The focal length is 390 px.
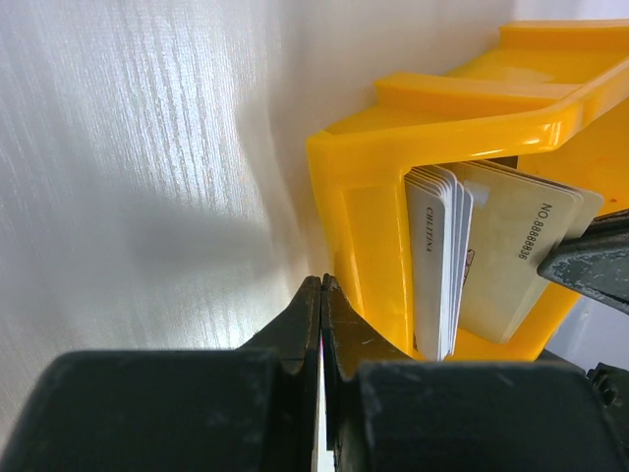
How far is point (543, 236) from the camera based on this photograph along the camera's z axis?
12.4 cm

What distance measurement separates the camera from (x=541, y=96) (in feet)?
0.353

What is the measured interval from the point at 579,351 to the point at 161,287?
75.1 centimetres

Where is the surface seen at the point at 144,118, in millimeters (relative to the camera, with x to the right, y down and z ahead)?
(-48, -32, 104)

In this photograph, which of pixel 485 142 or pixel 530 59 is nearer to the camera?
pixel 485 142

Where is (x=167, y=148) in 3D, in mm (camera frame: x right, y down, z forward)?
(-44, -26, 111)

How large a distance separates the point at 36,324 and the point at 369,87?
0.452 feet

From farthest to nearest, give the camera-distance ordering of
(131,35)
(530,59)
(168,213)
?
(530,59) → (168,213) → (131,35)

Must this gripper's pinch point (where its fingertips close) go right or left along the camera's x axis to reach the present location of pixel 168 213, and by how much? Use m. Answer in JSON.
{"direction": "left", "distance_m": 0.048}

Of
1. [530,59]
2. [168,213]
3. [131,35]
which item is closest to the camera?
[131,35]

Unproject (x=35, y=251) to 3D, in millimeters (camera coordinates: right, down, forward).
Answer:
(-74, 4, 99)

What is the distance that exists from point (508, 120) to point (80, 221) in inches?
4.64

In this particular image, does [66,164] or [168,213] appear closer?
[66,164]

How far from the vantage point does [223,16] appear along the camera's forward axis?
108 mm

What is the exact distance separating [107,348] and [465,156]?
124 millimetres

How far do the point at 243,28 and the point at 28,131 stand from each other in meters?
0.063

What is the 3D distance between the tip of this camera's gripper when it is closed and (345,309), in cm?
4.3

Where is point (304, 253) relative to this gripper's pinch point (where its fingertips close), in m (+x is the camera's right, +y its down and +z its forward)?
(-0.007, -0.012, 0.015)

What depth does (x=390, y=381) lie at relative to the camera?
32 mm

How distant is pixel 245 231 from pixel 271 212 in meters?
0.012

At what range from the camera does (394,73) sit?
0.158 metres

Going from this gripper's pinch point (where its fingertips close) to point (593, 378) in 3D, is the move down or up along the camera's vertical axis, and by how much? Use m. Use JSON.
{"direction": "down", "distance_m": 0.116}

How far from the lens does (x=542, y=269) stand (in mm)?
127

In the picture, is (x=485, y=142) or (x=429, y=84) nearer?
(x=485, y=142)

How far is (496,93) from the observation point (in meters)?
0.114

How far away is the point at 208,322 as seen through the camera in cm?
14.5

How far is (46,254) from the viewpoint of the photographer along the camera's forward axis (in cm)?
10.1
